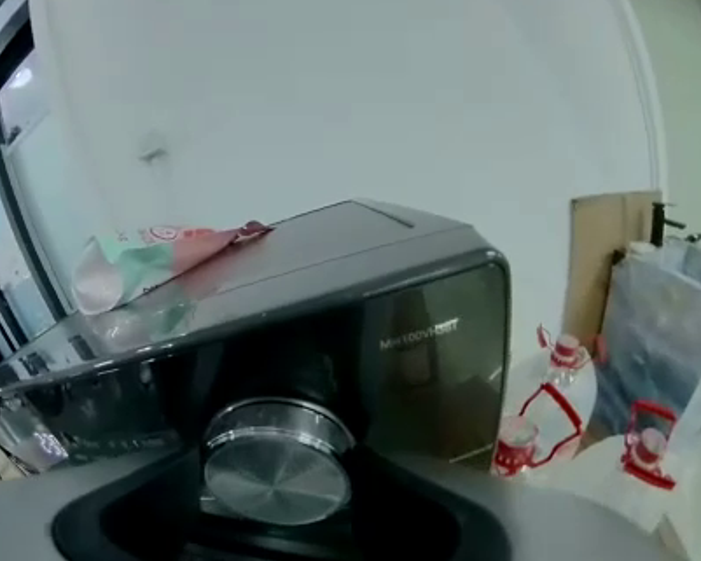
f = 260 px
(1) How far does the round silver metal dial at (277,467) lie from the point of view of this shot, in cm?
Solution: 7.5cm.
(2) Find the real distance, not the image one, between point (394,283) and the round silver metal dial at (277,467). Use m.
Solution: 0.075m.
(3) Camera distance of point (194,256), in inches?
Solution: 10.5in.
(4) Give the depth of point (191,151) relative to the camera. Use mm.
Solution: 700mm.
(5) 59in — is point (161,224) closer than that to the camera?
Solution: Yes.
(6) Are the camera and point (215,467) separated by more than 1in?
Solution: Yes.
